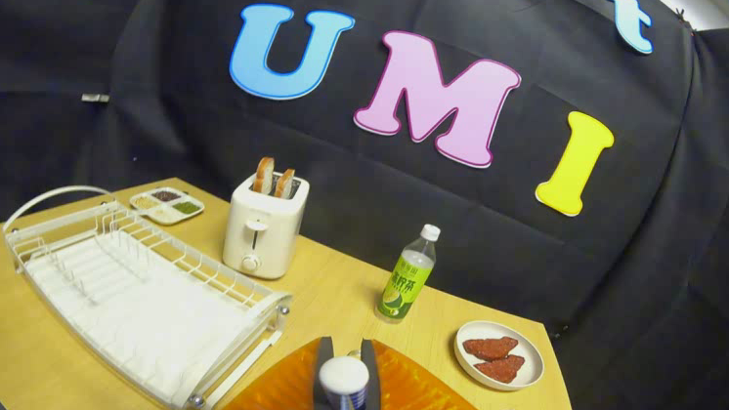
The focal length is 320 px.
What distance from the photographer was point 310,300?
54.3cm

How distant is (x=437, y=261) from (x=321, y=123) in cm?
49.4

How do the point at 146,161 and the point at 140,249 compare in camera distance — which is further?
the point at 146,161

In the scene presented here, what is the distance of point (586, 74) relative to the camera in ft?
2.057

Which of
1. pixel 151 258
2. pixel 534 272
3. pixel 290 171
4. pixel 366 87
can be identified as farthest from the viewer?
pixel 534 272

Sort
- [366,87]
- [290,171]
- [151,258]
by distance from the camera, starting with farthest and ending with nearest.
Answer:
[366,87], [290,171], [151,258]

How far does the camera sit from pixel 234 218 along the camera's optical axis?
0.495m

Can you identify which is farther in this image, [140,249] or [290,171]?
[290,171]

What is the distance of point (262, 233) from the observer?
502 mm

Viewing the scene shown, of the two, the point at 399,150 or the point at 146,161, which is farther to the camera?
the point at 146,161

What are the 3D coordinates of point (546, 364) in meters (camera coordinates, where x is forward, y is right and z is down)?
(0.503, 0.382, 0.373)

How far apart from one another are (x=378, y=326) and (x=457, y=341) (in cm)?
14.5

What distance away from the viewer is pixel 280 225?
50.9 centimetres

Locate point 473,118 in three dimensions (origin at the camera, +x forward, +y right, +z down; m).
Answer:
(0.699, 0.257, -0.234)

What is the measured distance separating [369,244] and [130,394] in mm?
669

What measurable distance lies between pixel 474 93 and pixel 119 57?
1.097 metres

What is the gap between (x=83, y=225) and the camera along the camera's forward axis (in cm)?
45.7

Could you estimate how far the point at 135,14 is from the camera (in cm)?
65.9

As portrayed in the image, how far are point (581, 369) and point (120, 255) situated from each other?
4.206 feet

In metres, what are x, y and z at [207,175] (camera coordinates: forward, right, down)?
(0.831, -0.445, -0.100)

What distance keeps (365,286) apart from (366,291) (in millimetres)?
21

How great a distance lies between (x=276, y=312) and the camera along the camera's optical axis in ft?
1.313

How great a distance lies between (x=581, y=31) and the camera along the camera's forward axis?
59.4cm
